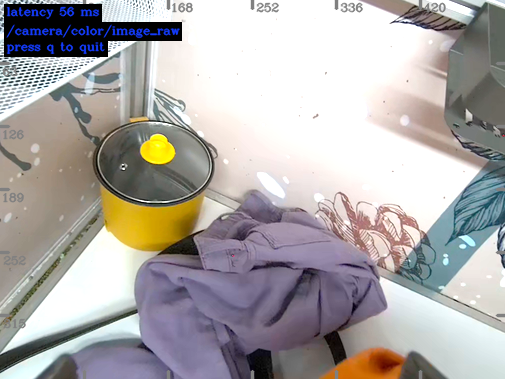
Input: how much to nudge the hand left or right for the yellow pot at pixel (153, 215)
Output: Left: 0.112 metres.
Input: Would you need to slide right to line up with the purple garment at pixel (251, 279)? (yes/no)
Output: Yes.
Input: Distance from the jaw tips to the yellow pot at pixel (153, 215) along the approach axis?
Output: About 0.328 metres.
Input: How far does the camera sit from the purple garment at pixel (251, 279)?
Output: About 0.430 metres.
